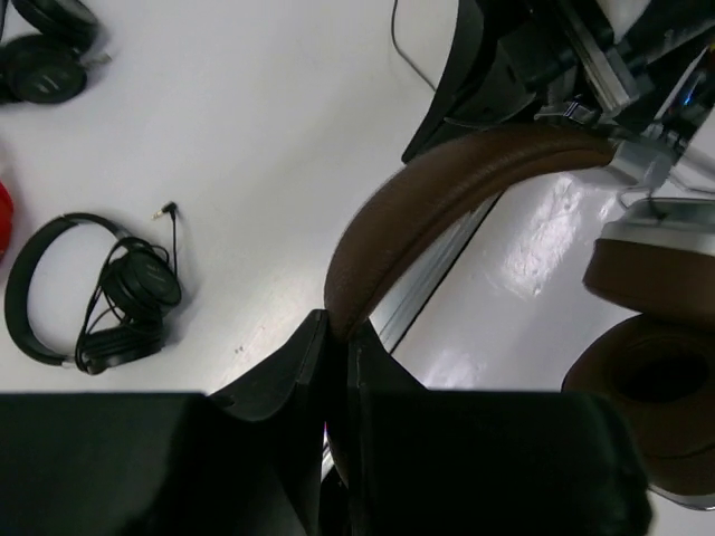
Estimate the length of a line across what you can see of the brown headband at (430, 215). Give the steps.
Actual size ≈ 7.9 cm
Opposite edges: (325, 286), (562, 127)
Size in pixels = √((562 − 325)² + (286 − 127)²) = 285 px
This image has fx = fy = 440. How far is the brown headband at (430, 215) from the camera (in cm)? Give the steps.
Depth = focal length × actual size ÷ size in pixels = 440 × 7.9 ÷ 285 = 12.2 cm
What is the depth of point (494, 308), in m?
0.433
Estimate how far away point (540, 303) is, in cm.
43.4
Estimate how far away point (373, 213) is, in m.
0.125
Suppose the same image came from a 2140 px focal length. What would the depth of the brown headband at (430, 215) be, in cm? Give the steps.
Depth = focal length × actual size ÷ size in pixels = 2140 × 7.9 ÷ 285 = 59.3 cm
